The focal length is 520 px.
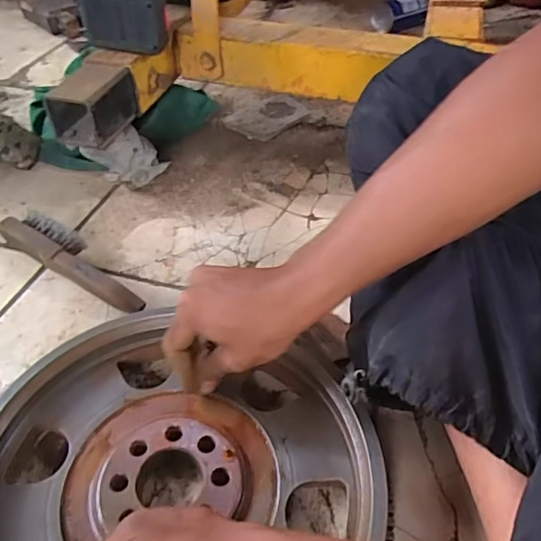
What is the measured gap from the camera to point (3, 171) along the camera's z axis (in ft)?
2.469

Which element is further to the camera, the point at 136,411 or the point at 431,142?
the point at 136,411

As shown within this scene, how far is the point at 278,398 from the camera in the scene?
483 mm

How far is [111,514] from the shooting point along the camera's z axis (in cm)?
38.2

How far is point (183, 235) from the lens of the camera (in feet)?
2.142

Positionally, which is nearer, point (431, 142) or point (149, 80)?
point (431, 142)

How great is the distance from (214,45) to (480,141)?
19.64 inches

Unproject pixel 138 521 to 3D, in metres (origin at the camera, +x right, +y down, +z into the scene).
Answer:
(-0.078, 0.148, 0.309)

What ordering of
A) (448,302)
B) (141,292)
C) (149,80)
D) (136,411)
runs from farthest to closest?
(149,80) > (141,292) > (136,411) > (448,302)

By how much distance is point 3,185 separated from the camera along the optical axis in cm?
73.1

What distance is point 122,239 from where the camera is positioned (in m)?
0.648

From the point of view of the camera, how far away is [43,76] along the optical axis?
1.001 meters

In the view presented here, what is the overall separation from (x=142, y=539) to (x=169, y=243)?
15.52 inches

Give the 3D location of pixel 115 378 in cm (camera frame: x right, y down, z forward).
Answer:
(-14.1, 9.8, 47.2)

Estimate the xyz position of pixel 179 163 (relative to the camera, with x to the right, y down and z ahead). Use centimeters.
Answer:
(-13.7, -16.1, 77.5)

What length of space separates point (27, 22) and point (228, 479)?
1213 mm

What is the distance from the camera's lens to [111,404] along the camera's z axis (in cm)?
45.0

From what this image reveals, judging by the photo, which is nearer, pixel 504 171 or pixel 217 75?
pixel 504 171

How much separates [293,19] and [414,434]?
1.078m

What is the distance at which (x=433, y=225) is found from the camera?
0.356 m

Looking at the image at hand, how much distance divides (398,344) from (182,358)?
0.175 meters

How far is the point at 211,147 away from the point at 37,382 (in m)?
0.473

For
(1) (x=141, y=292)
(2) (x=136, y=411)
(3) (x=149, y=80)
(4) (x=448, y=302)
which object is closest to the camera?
(4) (x=448, y=302)
